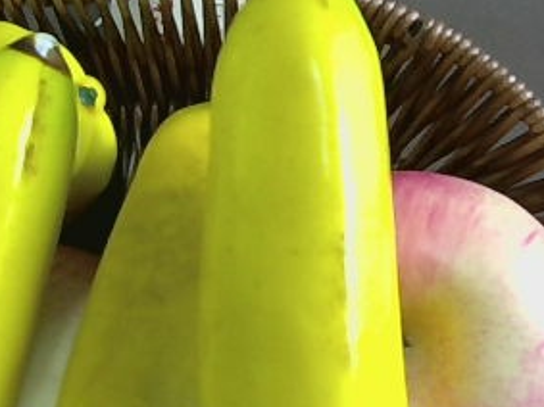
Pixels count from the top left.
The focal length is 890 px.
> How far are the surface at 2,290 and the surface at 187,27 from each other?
approx. 3.9 inches
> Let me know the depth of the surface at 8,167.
approx. 7.6 inches
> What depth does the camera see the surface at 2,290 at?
approx. 7.6 inches
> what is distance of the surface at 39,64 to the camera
approx. 8.0 inches
